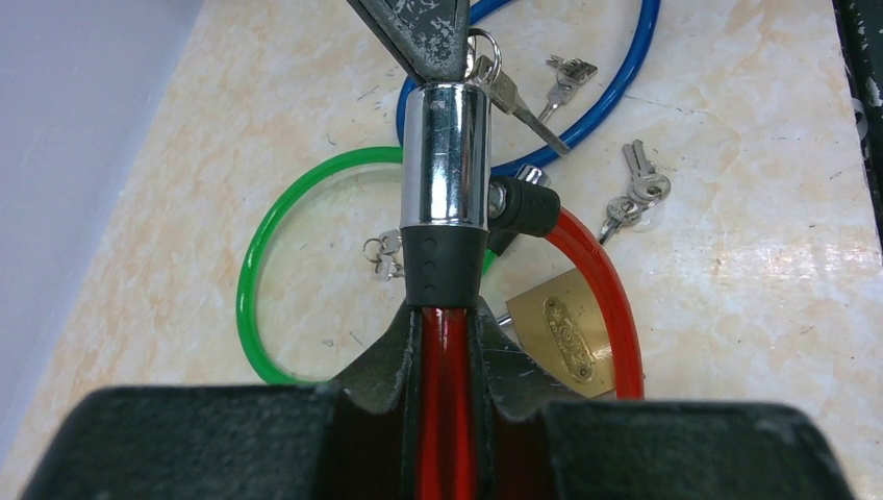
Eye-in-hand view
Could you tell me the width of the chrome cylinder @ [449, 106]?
0.023 m.
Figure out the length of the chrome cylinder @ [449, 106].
0.039 m.
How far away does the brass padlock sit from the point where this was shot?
0.238 m.
